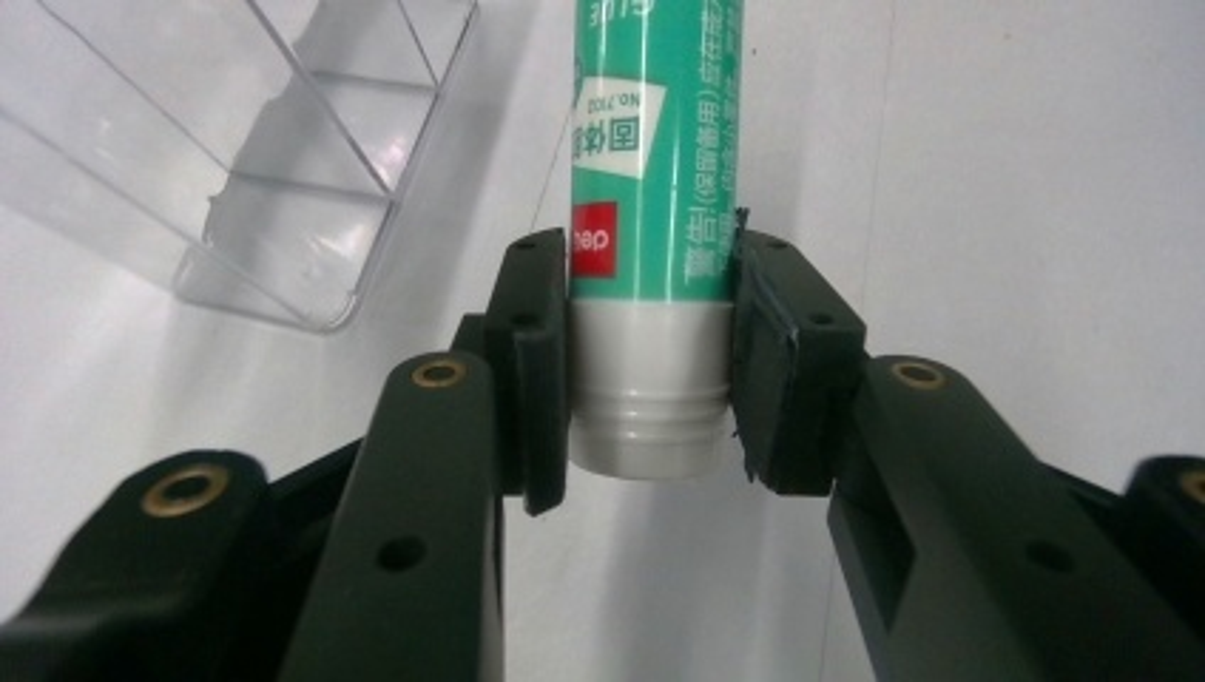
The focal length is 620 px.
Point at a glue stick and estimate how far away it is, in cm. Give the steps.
Pixel: (657, 46)
Edge pixels: (572, 235), (731, 240)
Size in the image = √((731 - 572)² + (240 - 235)²) = 159 px
True size ≈ 2.1 cm
Depth = focal length · true size / size in the image = 620 · 2.1 / 159 = 8.2 cm
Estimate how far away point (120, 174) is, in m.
0.20
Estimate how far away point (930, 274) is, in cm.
16.0
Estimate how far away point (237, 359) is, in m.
0.17
